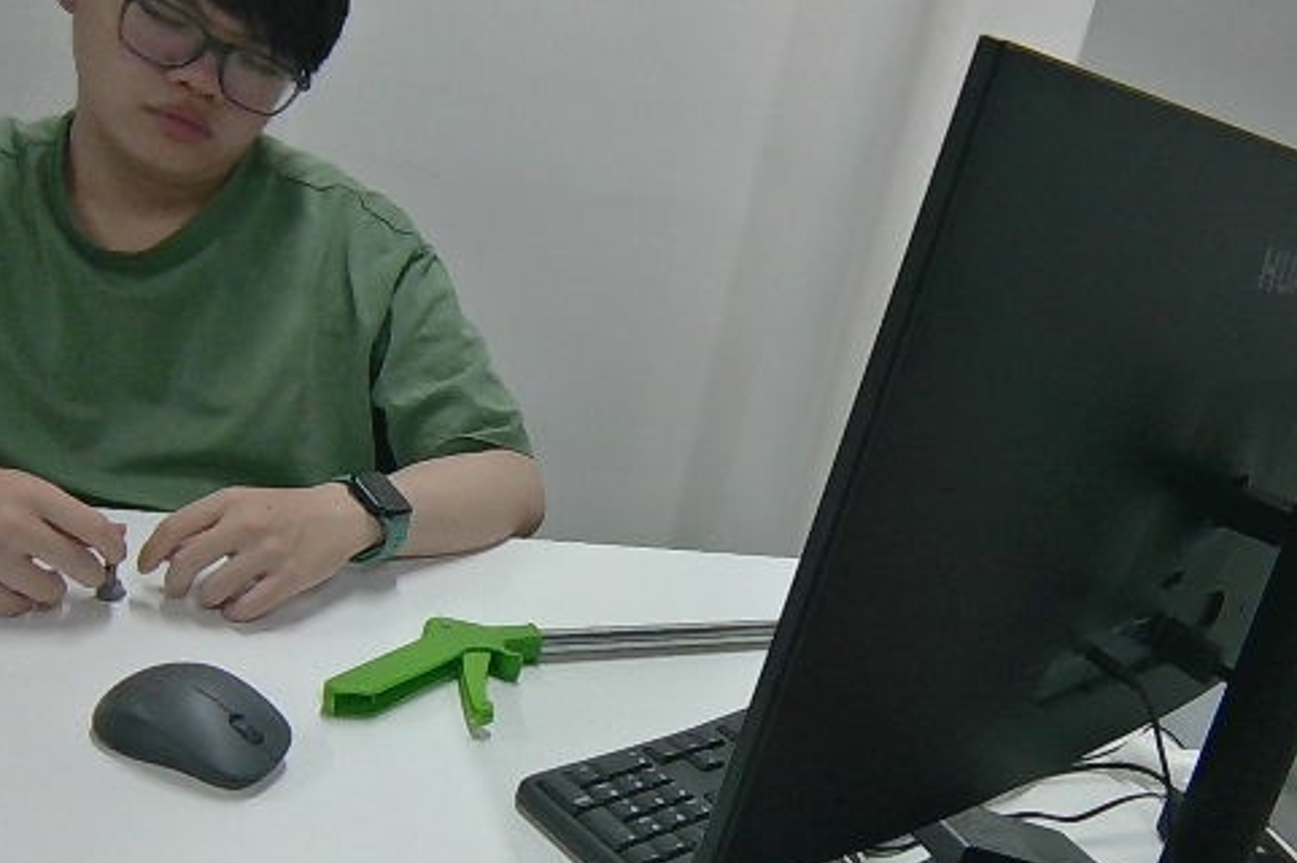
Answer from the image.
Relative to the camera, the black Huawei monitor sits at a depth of 470 millimetres.
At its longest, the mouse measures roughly 98 millimetres.
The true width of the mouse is 61 millimetres.
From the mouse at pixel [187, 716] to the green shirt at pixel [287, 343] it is 452 millimetres.
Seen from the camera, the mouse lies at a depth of 672 millimetres.
